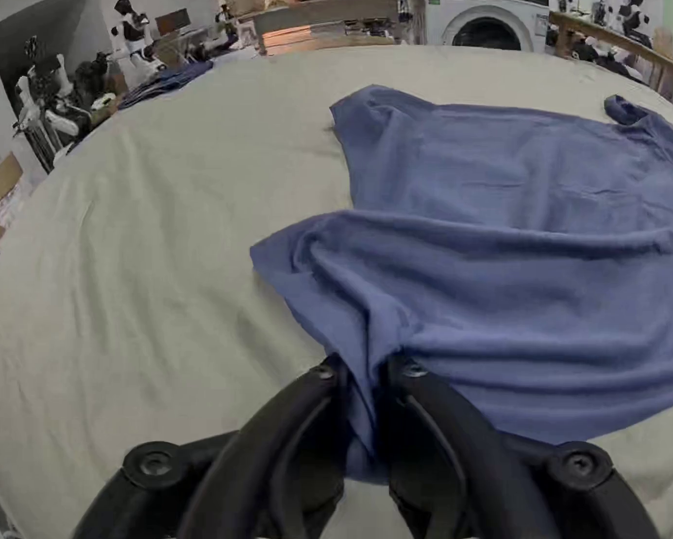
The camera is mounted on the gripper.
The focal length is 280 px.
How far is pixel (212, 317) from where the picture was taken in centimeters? Maybe 16 centimetres.
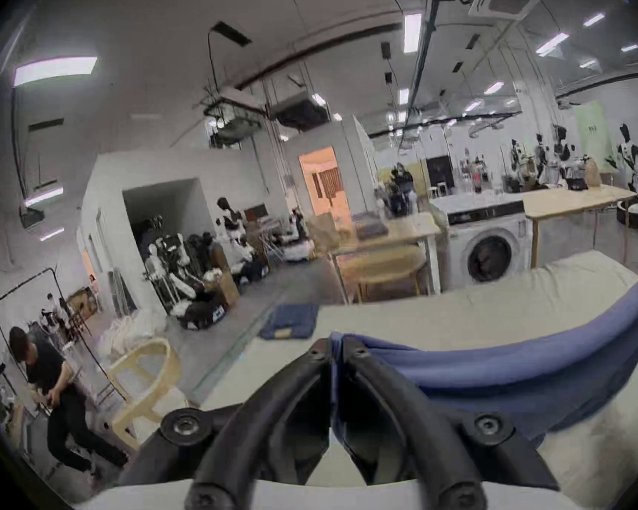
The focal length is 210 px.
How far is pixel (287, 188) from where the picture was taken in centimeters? Maybe 595 centimetres.
